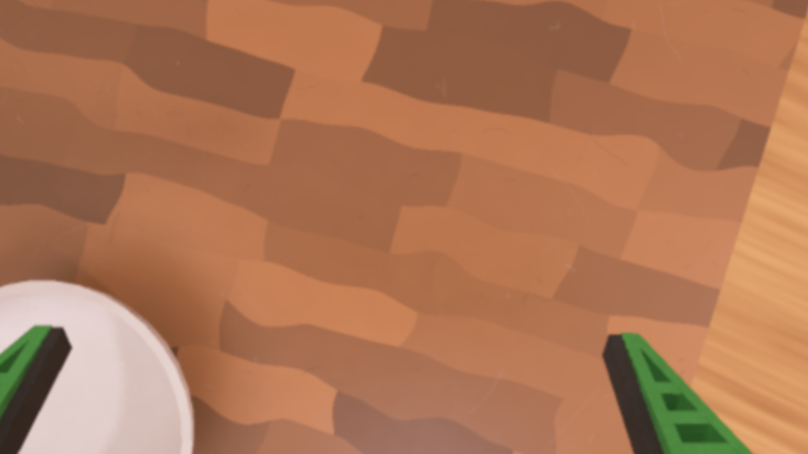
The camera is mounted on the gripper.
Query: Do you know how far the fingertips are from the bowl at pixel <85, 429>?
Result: About 13.6 centimetres.
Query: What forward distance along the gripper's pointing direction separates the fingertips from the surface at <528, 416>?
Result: About 3.8 centimetres.
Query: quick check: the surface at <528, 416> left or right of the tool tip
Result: Right.
